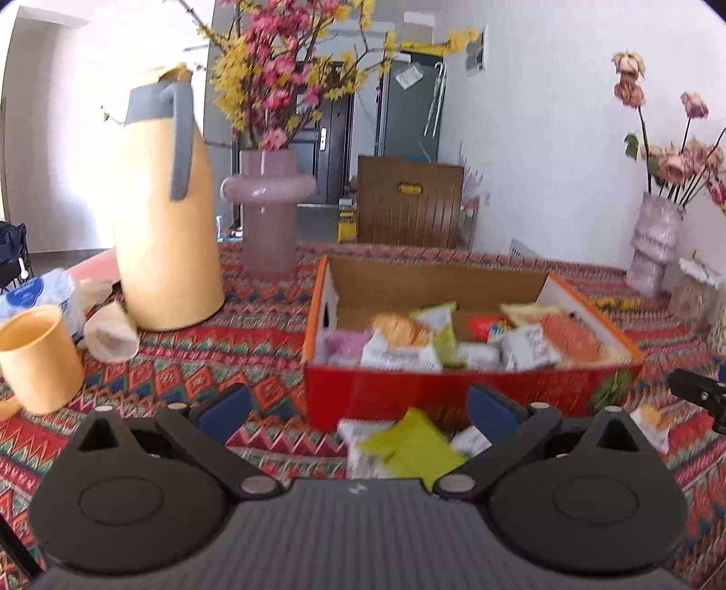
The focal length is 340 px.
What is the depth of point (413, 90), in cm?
257.1
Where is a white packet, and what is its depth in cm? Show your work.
Position in the image: (379, 355)
Edges: (363, 347), (437, 356)
Size in pixels = √((437 - 363)² + (356 - 347)²) = 75 px
Real size ≈ 5.7 cm
Depth = focal length × real size / size in pixels = 340 × 5.7 / 75 = 25.8 cm
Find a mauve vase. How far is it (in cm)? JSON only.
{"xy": [268, 189], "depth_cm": 45.1}
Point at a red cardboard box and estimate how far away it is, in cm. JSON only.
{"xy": [351, 289], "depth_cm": 44.2}
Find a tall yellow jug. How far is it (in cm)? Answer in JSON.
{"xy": [164, 232], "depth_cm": 31.7}
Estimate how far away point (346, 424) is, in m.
0.243
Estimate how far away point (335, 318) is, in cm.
40.7
